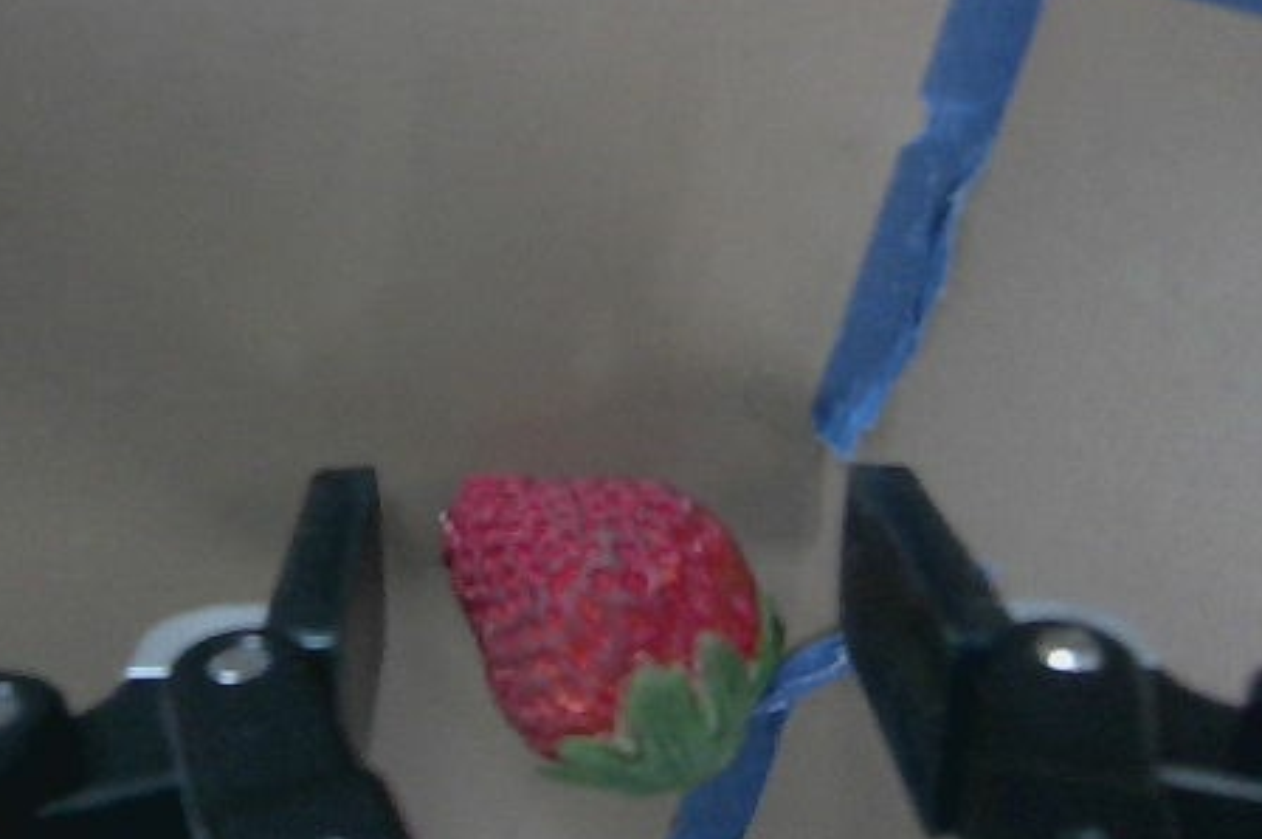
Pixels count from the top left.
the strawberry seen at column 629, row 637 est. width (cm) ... 3.2
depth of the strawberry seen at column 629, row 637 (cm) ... 12.8
